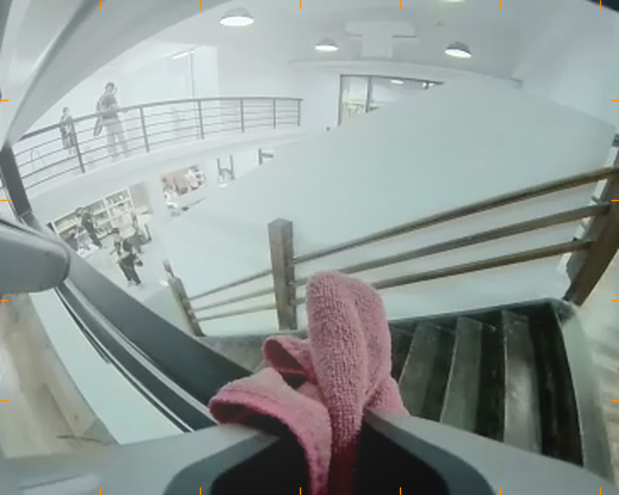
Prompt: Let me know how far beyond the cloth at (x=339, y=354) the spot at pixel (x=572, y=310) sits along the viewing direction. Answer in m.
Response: approx. 0.77 metres

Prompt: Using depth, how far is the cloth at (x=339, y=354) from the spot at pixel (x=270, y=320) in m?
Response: approx. 2.43 metres

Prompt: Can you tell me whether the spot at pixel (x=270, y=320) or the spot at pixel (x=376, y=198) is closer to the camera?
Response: the spot at pixel (x=376, y=198)

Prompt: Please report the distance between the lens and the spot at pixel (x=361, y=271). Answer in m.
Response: approx. 1.60 metres

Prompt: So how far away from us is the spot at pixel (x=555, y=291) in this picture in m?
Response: approx. 0.95 metres

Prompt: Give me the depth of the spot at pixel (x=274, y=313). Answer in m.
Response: approx. 2.30 metres

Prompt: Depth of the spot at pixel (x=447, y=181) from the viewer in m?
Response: approx. 1.14 metres

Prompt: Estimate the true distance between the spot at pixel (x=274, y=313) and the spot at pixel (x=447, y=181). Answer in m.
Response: approx. 1.79 metres

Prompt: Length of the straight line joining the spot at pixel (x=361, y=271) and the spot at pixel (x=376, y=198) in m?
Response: approx. 0.48 metres

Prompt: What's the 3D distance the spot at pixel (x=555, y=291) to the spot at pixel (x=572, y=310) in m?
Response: approx. 0.13 metres

